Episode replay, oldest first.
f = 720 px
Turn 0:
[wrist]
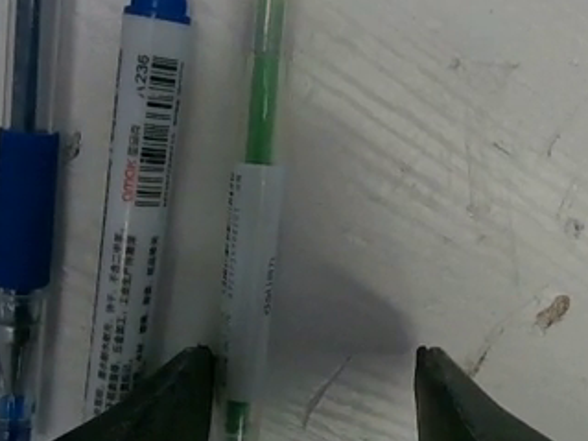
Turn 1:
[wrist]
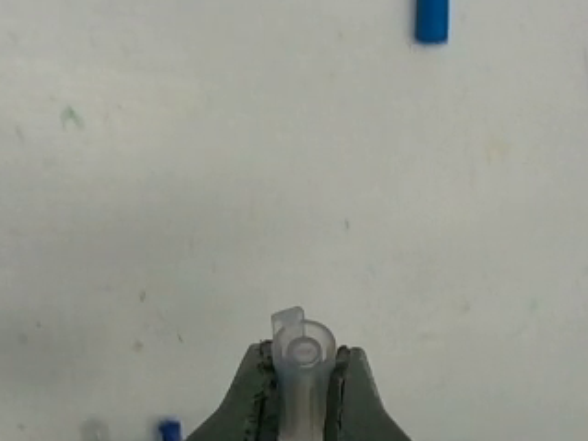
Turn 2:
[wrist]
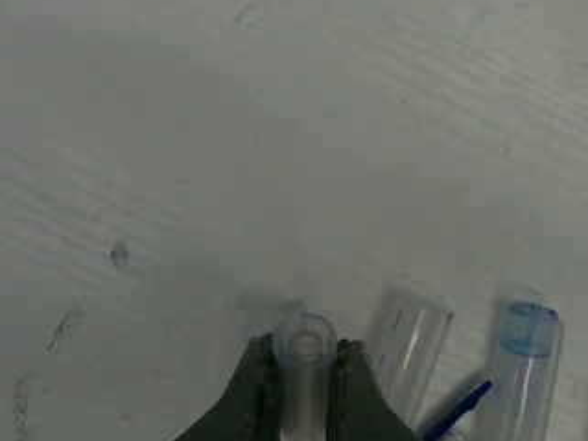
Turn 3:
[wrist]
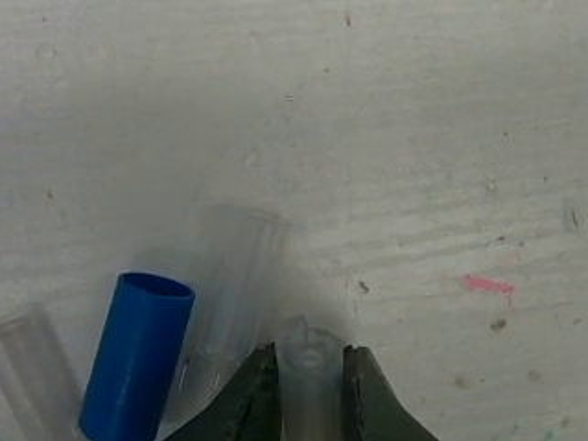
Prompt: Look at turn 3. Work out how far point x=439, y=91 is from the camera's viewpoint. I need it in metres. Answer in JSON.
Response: {"estimate_m": 0.145}

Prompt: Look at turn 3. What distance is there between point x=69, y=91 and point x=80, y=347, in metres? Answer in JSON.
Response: {"estimate_m": 0.049}

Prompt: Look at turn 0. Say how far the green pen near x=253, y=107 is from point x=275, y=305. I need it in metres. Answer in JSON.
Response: {"estimate_m": 0.041}

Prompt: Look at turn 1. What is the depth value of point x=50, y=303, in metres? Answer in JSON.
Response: {"estimate_m": 0.255}

